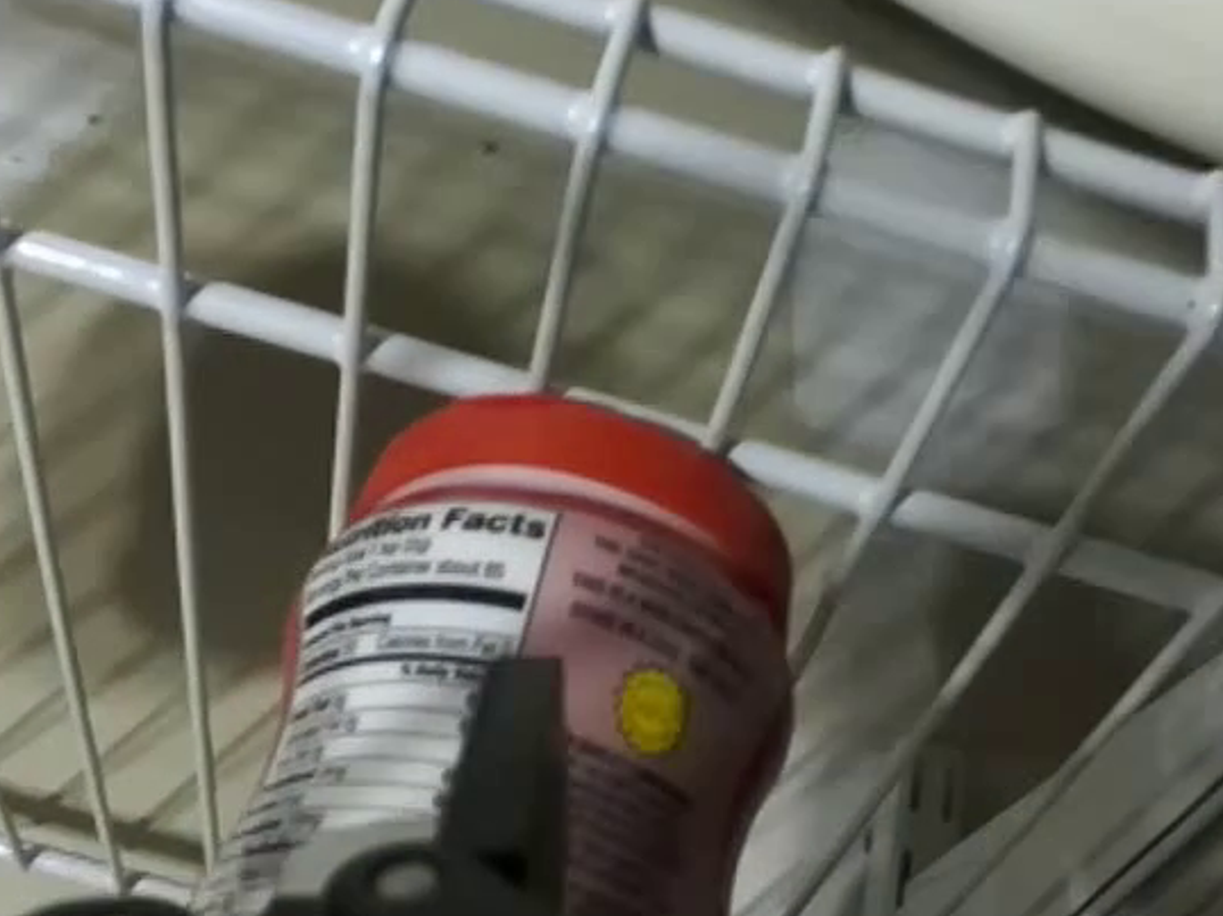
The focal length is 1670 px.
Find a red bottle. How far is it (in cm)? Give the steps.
Location: (546, 587)
Opposite edges: (288, 634), (772, 775)
Size in the image = sqrt((772 - 288)**2 + (775 - 634)**2) = 504 px
True size ~ 6.5 cm
Depth = focal length * true size / size in the image = 1670 * 6.5 / 504 = 21.5 cm
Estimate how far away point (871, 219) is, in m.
0.19
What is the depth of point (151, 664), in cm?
33.8
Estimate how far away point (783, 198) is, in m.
0.19
